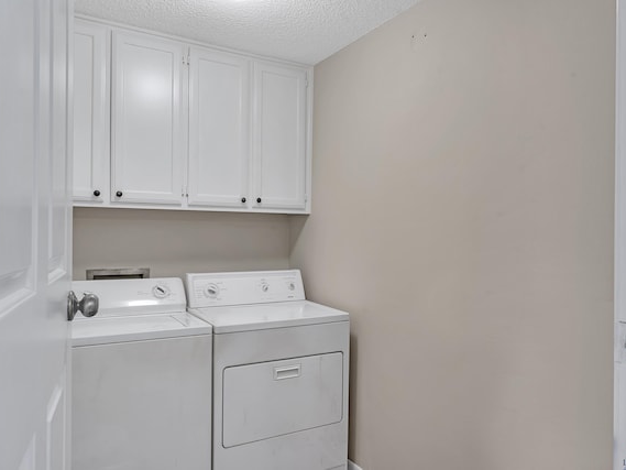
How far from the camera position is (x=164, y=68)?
231 centimetres

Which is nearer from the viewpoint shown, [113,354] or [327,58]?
[113,354]

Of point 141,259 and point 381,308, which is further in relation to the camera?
point 141,259

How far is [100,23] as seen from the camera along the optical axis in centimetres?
215

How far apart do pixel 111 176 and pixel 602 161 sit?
2079 millimetres

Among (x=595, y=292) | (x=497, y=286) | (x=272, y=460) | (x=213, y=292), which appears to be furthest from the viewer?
(x=213, y=292)

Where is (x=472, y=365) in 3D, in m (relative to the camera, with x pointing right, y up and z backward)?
(0.61, -0.50, -1.65)

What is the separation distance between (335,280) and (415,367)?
74cm

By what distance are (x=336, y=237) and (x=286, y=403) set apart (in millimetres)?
927

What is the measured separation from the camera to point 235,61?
2.49 m

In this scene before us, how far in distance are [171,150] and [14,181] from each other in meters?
1.96

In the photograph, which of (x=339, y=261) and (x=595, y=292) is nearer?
(x=595, y=292)

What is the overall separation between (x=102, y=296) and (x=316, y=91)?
1662 mm

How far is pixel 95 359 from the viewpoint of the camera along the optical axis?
175cm

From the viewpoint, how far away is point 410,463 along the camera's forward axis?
194 centimetres

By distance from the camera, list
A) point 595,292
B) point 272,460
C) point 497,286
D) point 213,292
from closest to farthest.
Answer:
point 595,292
point 497,286
point 272,460
point 213,292

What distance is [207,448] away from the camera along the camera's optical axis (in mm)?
1943

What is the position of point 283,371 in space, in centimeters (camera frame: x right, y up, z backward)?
(-14, -65, -210)

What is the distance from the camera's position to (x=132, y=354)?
1818 mm

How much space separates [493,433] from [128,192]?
1.97 meters

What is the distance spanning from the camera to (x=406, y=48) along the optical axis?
199 centimetres

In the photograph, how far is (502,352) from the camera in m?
1.55

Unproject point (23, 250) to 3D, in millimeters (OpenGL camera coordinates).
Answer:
(-342, -18, -528)
